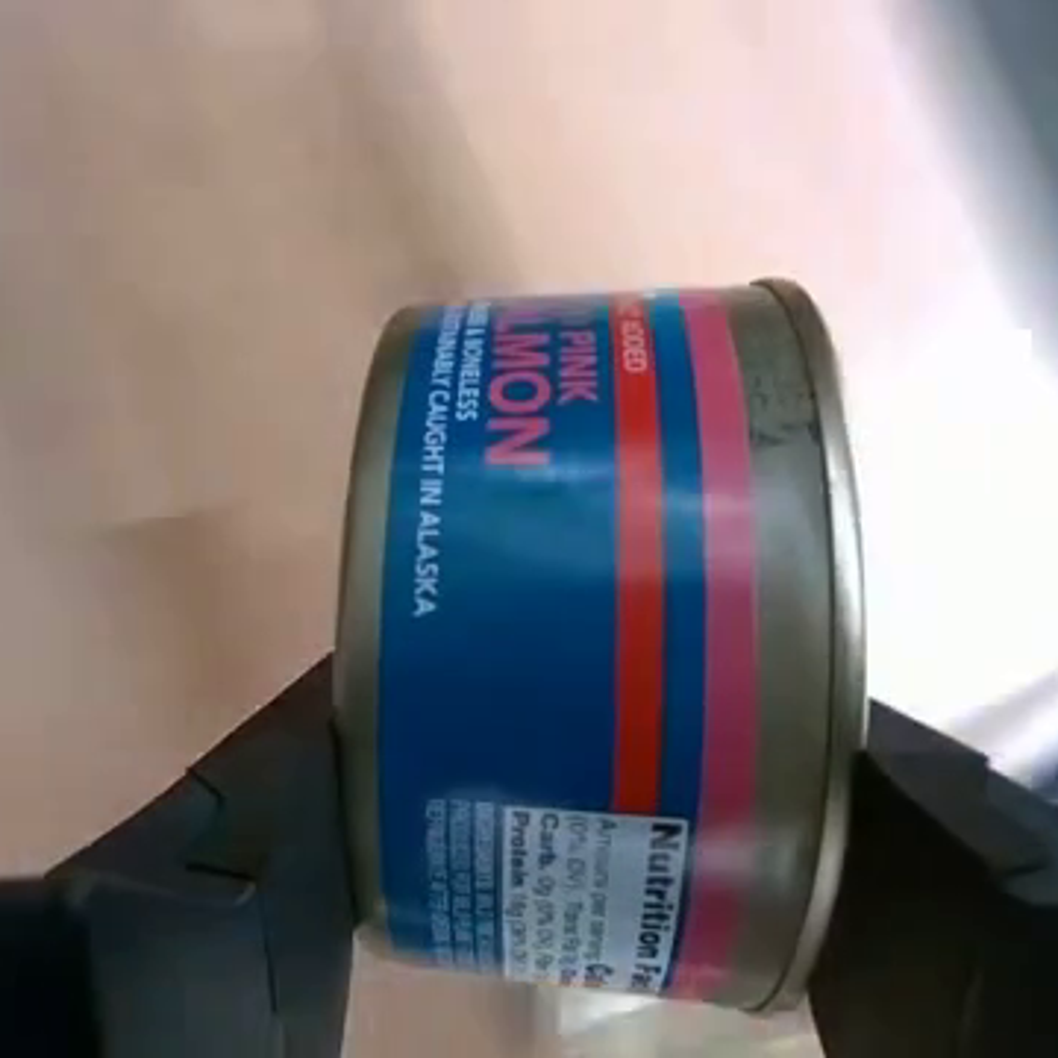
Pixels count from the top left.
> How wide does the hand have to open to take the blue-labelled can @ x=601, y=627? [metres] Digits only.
0.042
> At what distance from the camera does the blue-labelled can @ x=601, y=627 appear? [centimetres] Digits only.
7.6
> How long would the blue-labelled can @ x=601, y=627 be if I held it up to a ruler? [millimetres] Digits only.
65
